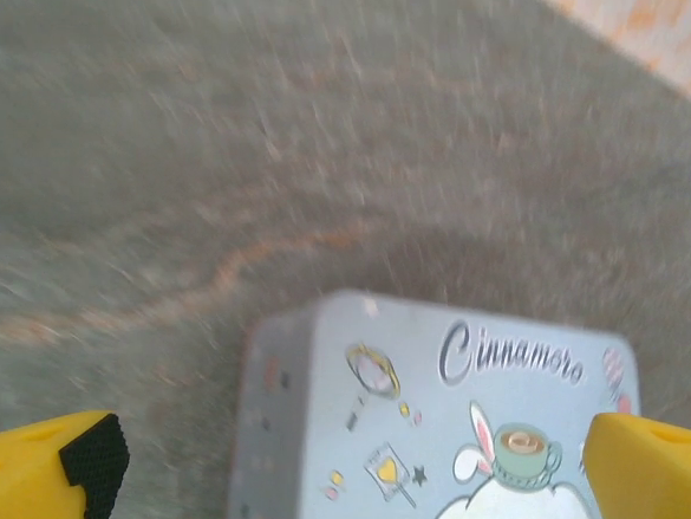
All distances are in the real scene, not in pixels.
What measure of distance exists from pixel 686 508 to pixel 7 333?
195 mm

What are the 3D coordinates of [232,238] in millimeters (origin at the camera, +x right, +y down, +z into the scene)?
(-52, -10, 212)

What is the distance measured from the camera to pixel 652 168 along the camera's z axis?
1.409 feet

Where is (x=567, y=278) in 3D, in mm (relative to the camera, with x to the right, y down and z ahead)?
(159, 14, 331)

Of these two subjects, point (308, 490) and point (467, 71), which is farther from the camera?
point (467, 71)

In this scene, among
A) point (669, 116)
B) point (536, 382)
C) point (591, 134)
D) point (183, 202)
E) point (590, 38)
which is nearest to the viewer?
point (536, 382)

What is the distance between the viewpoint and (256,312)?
0.211 metres

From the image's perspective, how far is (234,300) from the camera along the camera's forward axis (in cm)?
20.7

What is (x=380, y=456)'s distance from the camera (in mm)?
143

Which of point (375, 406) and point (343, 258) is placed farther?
point (343, 258)

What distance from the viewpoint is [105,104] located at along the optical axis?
19.5 cm

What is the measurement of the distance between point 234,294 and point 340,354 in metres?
0.082

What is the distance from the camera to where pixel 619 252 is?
37.3 cm

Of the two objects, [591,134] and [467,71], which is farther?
[591,134]

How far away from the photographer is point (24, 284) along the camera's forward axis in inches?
6.64

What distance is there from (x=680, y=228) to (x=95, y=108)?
48.8 centimetres

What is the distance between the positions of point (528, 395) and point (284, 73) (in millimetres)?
194

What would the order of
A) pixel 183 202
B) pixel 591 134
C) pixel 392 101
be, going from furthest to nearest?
pixel 591 134, pixel 392 101, pixel 183 202

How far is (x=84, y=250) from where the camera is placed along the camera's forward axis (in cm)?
18.1

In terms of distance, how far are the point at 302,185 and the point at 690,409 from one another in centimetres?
37.7

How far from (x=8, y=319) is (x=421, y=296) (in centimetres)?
18.9

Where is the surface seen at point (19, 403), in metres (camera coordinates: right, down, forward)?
(-0.114, 0.050, 0.161)

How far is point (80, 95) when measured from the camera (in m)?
0.191
